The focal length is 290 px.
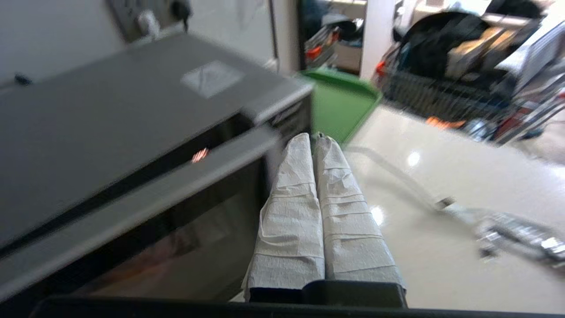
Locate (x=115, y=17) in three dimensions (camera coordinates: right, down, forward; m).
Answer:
(-0.347, -0.294, 0.579)

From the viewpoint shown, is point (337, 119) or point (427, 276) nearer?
point (427, 276)

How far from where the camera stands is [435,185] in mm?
603

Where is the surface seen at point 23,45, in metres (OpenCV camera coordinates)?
(-0.450, -0.198, 0.486)

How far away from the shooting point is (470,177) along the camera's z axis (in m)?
0.603

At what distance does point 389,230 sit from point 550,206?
317 mm

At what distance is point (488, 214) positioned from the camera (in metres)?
0.539

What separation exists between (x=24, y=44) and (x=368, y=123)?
29.07 inches

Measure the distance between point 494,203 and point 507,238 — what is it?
73mm

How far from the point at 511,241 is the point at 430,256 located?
0.500 feet

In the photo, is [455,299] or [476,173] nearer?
[455,299]

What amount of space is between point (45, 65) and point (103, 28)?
0.422 ft

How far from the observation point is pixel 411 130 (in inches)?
28.70

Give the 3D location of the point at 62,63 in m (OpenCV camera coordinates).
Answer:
(-0.425, -0.184, 0.539)

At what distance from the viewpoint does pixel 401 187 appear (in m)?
0.601

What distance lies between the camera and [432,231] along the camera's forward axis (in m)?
0.526

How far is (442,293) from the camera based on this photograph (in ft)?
1.473

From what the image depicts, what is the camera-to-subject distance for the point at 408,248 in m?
0.505

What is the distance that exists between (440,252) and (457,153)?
27.1 centimetres

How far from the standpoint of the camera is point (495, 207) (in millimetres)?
546

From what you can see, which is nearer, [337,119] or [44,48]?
[44,48]
